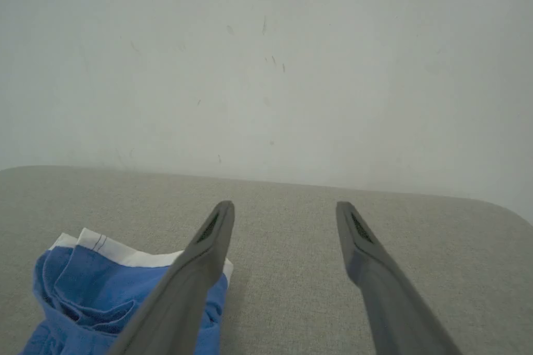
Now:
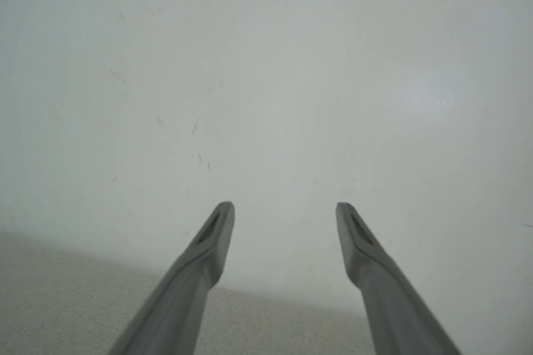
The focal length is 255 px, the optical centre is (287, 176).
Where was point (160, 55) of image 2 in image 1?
out of view
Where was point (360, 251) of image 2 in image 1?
on the gripper
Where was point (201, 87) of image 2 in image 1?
out of view
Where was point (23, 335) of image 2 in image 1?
[181, 222]
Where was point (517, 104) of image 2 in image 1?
out of view
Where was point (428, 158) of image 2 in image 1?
[527, 15]
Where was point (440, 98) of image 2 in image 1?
out of view
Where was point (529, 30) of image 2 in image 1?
out of view
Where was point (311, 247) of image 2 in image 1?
[398, 140]
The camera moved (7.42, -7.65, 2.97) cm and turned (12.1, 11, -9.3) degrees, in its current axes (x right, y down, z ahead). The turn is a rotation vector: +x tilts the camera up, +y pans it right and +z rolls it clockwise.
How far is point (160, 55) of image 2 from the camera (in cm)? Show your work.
In image 1: out of view, so can't triangulate
Estimated depth ≈ 44.5 cm
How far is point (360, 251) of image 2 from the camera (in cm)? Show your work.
In image 1: it moves with the camera, so can't triangulate
Estimated depth ≈ 8.0 cm
